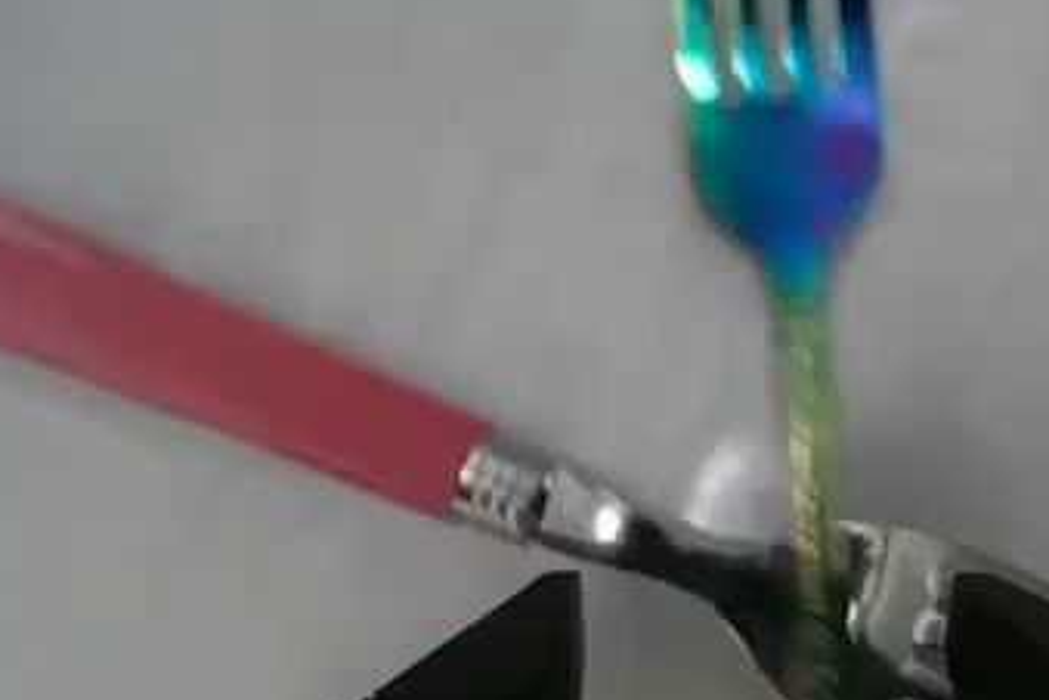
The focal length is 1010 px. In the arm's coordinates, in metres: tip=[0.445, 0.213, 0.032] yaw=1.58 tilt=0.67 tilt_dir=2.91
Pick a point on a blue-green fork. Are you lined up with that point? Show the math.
Blue-green fork: at (784, 218)
Where the gripper would land if it went straight down: (708, 643)
Offset right in the image ≈ 0.009 m
Offset up in the image ≈ 0.060 m
Image right, in the arm's axes = (cos(yaw), sin(yaw)) = (cos(1.58), sin(1.58)) = (-0.009, 1.000)
Image up, in the arm's axes = (-sin(yaw), cos(yaw)) = (-1.000, -0.009)
Move = offset right × image right + offset up × image up = 0.009 × (-0.009, 1.000) + 0.060 × (-1.000, -0.009) = (-0.060, 0.008) m
Target = tip + move = (0.445, 0.213) + (-0.060, 0.008) = (0.385, 0.221) m
Distance to move = √((-0.060)² + 0.008²) = 0.061 m
Lined up (within 0.02 m)? 0.061 ≥ 0.02, so no
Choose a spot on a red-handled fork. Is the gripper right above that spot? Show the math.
Red-handled fork: at (187, 376)
Where the gripper would land if it went straight down: (708, 643)
Offset right in the image ≈ -0.071 m
Offset up in the image ≈ 0.032 m
Image right, in the arm's axes = (cos(yaw), sin(yaw)) = (cos(1.58), sin(1.58)) = (-0.009, 1.000)
Image up, in the arm's axes = (-sin(yaw), cos(yaw)) = (-1.000, -0.009)
Move = offset right × image right + offset up × image up = -0.071 × (-0.009, 1.000) + 0.032 × (-1.000, -0.009) = (-0.031, -0.071) m
Target = tip + move = (0.445, 0.213) + (-0.031, -0.071) = (0.414, 0.142) m
Distance to move = √((-0.031)² + (-0.071)²) = 0.077 m
Lined up (within 0.02 m)? 0.077 ≥ 0.02, so no
